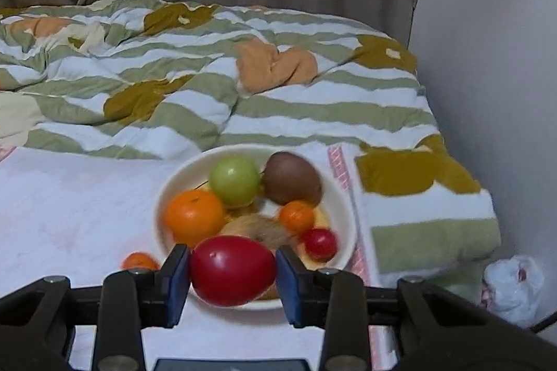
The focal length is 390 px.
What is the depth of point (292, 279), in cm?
11.1
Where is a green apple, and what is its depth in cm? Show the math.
Location: (234, 178)
Edges: (220, 160), (255, 202)
Apparent size = √((255 - 220)² + (202 - 160)²) = 55 px
Actual size ≈ 5.6 cm
Distance from the camera = focal length · actual size / apparent size = 390 · 5.6 / 55 = 39.7 cm
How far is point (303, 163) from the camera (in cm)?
40.3
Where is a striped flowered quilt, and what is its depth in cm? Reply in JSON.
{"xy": [142, 76], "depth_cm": 95.0}
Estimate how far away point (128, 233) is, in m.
0.391
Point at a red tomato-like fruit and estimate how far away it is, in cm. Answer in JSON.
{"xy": [232, 269], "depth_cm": 13.2}
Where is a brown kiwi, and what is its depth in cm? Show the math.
Location: (292, 176)
Edges: (261, 178), (321, 178)
Apparent size = 321 - 261 = 60 px
Actual size ≈ 6.4 cm
Distance from the camera = focal length · actual size / apparent size = 390 · 6.4 / 60 = 41.6 cm
